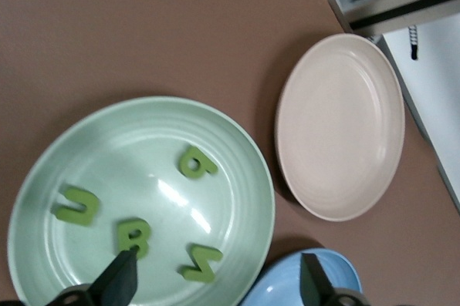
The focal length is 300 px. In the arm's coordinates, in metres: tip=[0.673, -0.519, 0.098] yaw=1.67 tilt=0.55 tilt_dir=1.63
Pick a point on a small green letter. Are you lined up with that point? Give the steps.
Small green letter: pixel (133, 231)
Where the gripper would land: (163, 220)
Offset right in the image ≈ -0.025 m
Offset up in the image ≈ -0.003 m
Image right, in the arm's axes = (cos(yaw), sin(yaw)) = (cos(1.67), sin(1.67)) = (-0.099, 0.995)
Image up, in the arm's axes = (-sin(yaw), cos(yaw)) = (-0.995, -0.099)
Move = offset right × image right + offset up × image up = -0.025 × (-0.099, 0.995) + (-0.003) × (-0.995, -0.099) = (0.005, -0.025) m
Goal = tip + move = (0.673, -0.519) + (0.005, -0.025) = (0.678, -0.544) m
Length of the move = √(0.005² + (-0.025)²) = 0.025 m
Lined up (within 0.02 m)? 0.025 ≥ 0.02, so no
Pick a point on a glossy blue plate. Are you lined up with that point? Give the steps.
Glossy blue plate: pixel (274, 302)
Where the gripper would land: (163, 220)
Offset right in the image ≈ 0.117 m
Offset up in the image ≈ -0.114 m
Image right, in the arm's axes = (cos(yaw), sin(yaw)) = (cos(1.67), sin(1.67)) = (-0.099, 0.995)
Image up, in the arm's axes = (-sin(yaw), cos(yaw)) = (-0.995, -0.099)
Move = offset right × image right + offset up × image up = 0.117 × (-0.099, 0.995) + (-0.114) × (-0.995, -0.099) = (0.102, 0.128) m
Goal = tip + move = (0.673, -0.519) + (0.102, 0.128) = (0.775, -0.391) m
Length of the move = √(0.102² + 0.128²) = 0.164 m
Lined up (within 0.02 m)? 0.164 ≥ 0.02, so no
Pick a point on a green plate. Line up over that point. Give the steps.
Green plate: pixel (121, 156)
Where the gripper would land: (163, 220)
Offset right in the image ≈ -0.030 m
Offset up in the image ≈ 0.057 m
Image right, in the arm's axes = (cos(yaw), sin(yaw)) = (cos(1.67), sin(1.67)) = (-0.099, 0.995)
Image up, in the arm's axes = (-sin(yaw), cos(yaw)) = (-0.995, -0.099)
Move = offset right × image right + offset up × image up = -0.030 × (-0.099, 0.995) + 0.057 × (-0.995, -0.099) = (-0.054, -0.035) m
Goal = tip + move = (0.673, -0.519) + (-0.054, -0.035) = (0.619, -0.554) m
Length of the move = √((-0.054)² + (-0.035)²) = 0.064 m
Lined up to begin with (within 0.02 m)? 0.064 ≥ 0.02, so no
